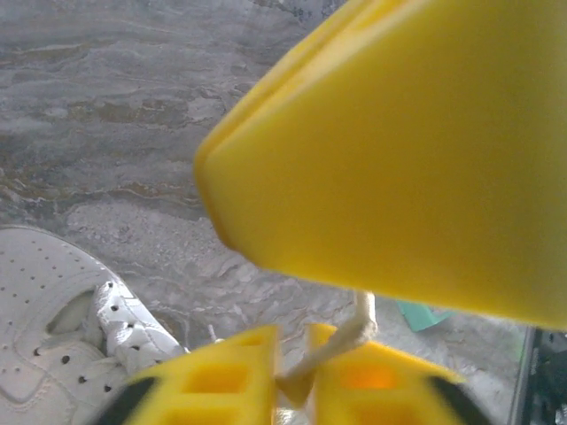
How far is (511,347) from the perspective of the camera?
1.365 ft

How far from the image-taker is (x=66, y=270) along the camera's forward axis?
19.0cm

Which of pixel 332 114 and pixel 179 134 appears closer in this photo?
pixel 332 114

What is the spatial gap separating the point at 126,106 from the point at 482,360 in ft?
1.547

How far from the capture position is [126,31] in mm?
419

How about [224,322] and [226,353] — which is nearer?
[226,353]

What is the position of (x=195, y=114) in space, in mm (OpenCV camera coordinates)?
(-105, -111, 392)

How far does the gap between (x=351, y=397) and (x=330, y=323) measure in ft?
0.897

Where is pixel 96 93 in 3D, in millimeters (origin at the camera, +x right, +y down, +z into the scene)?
(-193, -120, 346)

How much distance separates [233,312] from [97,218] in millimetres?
133

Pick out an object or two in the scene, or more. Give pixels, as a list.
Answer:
- white lace (335,345)

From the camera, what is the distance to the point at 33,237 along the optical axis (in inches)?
7.90

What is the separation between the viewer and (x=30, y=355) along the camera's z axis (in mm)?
164

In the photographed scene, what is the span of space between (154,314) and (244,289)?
0.076 meters

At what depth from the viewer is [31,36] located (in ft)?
1.145

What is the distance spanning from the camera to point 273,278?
321 millimetres

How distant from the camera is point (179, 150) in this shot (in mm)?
354

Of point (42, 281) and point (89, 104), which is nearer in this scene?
point (42, 281)
